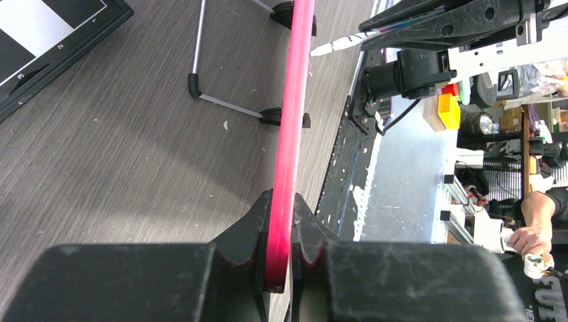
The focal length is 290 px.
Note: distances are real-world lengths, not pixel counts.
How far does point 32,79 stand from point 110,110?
0.185 feet

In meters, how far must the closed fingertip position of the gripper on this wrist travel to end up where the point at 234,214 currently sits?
0.202

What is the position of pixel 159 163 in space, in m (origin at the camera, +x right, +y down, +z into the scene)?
(-0.121, 0.000, 0.281)

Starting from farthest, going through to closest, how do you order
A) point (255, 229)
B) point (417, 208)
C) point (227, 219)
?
point (417, 208), point (227, 219), point (255, 229)

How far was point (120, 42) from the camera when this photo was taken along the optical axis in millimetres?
261

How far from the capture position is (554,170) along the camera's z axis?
2.620 meters

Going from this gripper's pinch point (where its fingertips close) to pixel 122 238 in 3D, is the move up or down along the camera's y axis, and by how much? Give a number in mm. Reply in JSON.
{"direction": "down", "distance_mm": 49}

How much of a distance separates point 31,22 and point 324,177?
1.236ft

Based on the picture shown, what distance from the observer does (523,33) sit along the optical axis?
0.187 metres

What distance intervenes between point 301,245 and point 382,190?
1.809 feet

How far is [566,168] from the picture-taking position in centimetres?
257.4

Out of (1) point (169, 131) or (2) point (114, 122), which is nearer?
(2) point (114, 122)

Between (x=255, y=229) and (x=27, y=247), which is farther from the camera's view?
(x=27, y=247)

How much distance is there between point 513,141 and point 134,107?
4016 millimetres

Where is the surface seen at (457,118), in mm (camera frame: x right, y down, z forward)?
(550, -141, 907)

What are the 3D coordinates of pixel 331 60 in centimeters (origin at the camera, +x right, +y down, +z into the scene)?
(8.3, -17.6, 49.8)

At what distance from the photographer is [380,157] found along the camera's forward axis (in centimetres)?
59.5

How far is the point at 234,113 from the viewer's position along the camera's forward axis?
347mm

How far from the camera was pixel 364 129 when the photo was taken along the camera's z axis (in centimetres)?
54.0

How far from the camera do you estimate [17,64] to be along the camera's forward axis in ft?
0.658

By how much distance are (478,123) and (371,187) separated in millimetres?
3308

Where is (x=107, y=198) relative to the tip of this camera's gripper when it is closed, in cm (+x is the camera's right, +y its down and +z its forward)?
(-14.9, 1.3, 9.8)

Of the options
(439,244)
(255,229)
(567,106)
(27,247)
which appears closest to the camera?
(439,244)

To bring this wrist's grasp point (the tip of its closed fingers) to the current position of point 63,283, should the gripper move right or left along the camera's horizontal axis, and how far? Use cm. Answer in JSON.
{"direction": "left", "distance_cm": 2.1}

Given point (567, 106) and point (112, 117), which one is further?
point (567, 106)

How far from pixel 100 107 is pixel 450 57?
0.468 m

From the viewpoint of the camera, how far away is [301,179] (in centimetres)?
42.4
